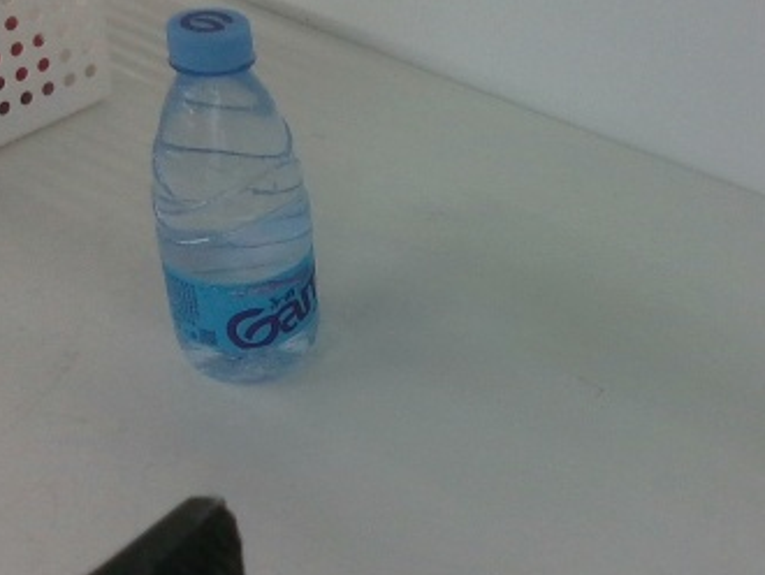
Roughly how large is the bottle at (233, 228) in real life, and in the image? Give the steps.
True size ≈ 16.4 cm
Endpoints: (215, 10), (246, 380)
Size in pixels = √((246 - 215)² + (380 - 10)²) = 371 px
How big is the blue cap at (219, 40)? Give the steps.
True size ≈ 3.1 cm
Endpoints: (168, 40), (251, 40)
Size in pixels = 251 - 168 = 83 px
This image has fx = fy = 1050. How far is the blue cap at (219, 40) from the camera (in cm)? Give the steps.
Distance from the camera = focal length · true size / size in pixels = 1050 · 3.1 / 83 = 39.2 cm
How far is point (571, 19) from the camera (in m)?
0.67
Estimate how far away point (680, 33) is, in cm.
63.0
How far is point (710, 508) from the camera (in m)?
0.46
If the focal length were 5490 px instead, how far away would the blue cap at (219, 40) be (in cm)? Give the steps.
Distance from the camera = focal length · true size / size in pixels = 5490 · 3.1 / 83 = 205.0 cm
